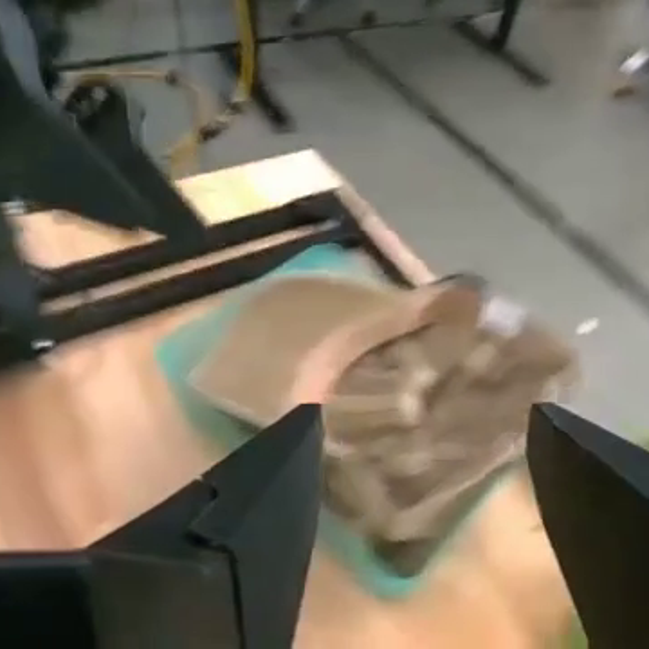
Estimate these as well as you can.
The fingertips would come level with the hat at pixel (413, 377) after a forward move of 0.349 m.
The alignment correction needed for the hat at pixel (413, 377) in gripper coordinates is 0.016 m to the right and 0.157 m down.
